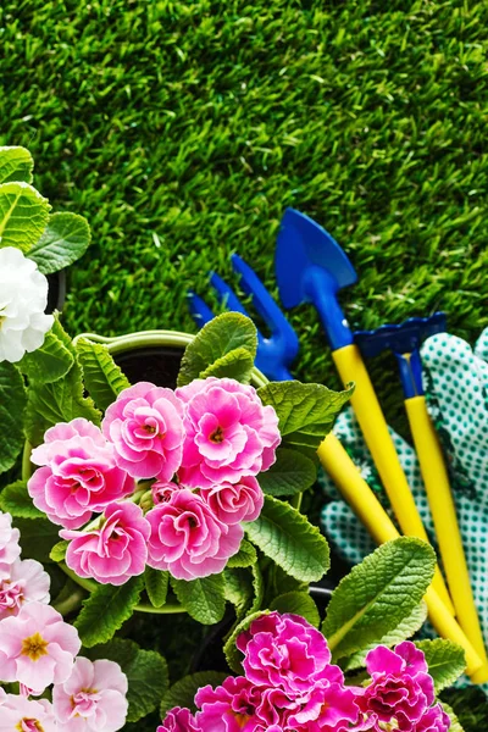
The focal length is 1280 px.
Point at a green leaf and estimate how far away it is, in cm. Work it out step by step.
Pixel: (378, 594)
Endpoints: (330, 647), (426, 543)
Apparent size = √((426 − 330)² + (647 − 543)²) = 142 px
Physical size ≈ 6.1 cm
Distance from the camera = focal length × physical size ÷ apparent size = 1280 × 6.1 ÷ 142 = 55.0 cm
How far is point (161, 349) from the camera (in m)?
0.616
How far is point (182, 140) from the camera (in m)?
0.783
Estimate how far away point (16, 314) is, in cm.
45.6
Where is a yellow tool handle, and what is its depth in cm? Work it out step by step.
Pixel: (383, 449)
Endpoints: (344, 347), (452, 613)
Apparent size = √((452 − 344)² + (613 − 347)²) = 287 px
Physical size ≈ 16.2 cm
Distance from the camera = focal length × physical size ÷ apparent size = 1280 × 16.2 ÷ 287 = 72.3 cm
